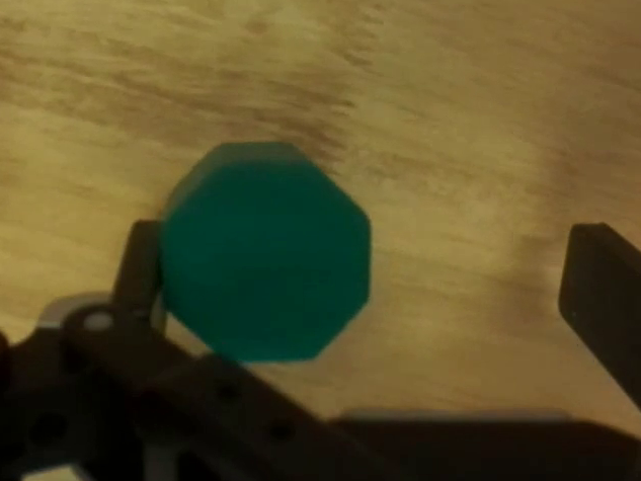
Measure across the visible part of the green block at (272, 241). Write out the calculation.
Physical span ≈ 3.8 cm
Edges: (190, 329), (331, 181)
Span in the image = sqrt((331 - 190)^2 + (329 - 181)^2) = 204 px
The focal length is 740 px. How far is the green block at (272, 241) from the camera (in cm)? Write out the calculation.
Distance = focal length * physical span / span in the image = 740 * 3.8 / 204 = 13.8 cm
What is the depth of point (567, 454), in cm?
8.9
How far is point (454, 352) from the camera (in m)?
0.17
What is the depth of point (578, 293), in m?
0.15
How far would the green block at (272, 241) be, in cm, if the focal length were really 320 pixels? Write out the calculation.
Distance = focal length * physical span / span in the image = 320 * 3.8 / 204 = 6.0 cm
